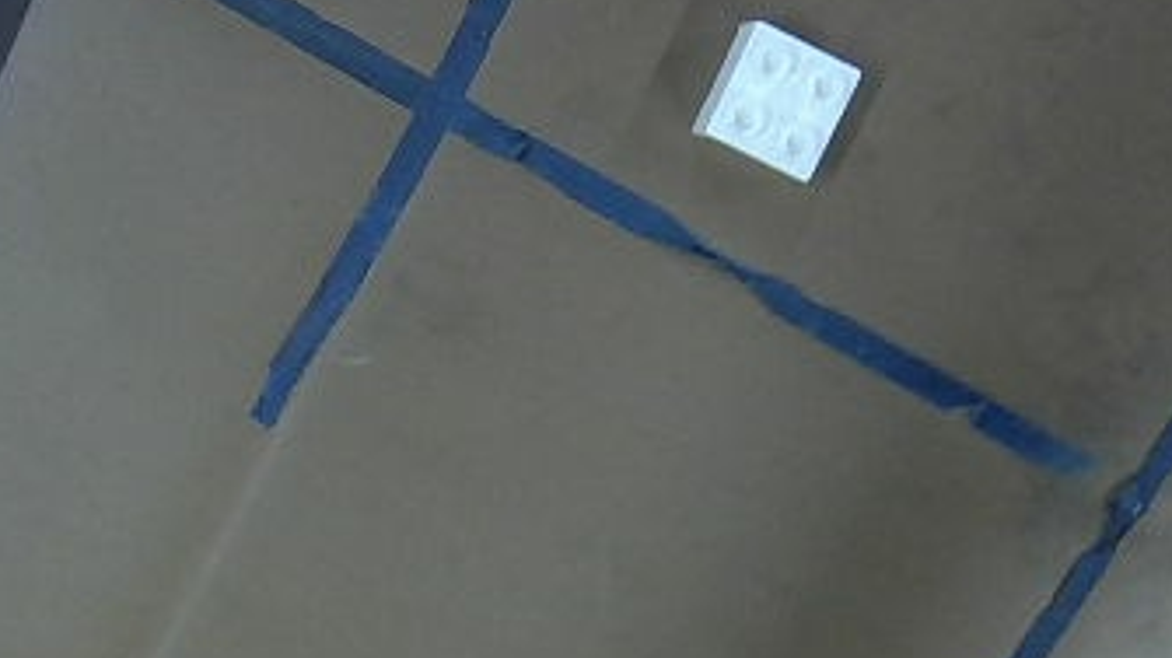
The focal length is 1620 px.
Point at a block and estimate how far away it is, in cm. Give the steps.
Pixel: (781, 96)
Edges: (721, 73), (836, 126)
Apparent size = √((836 - 721)² + (126 - 73)²) = 127 px
Physical size ≈ 3.4 cm
Depth = focal length · physical size / apparent size = 1620 · 3.4 / 127 = 43.4 cm
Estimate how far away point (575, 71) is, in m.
0.45
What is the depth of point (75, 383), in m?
0.46
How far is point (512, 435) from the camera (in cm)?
47.5
